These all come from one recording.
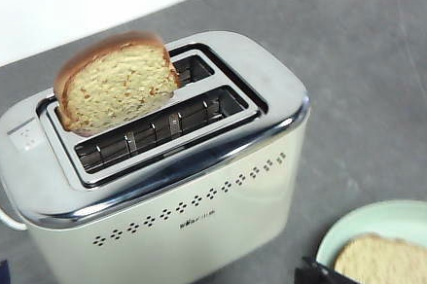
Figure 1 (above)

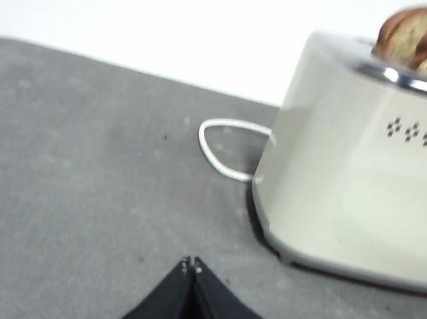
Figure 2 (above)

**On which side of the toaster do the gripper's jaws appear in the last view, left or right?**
Left

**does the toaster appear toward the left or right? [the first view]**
Left

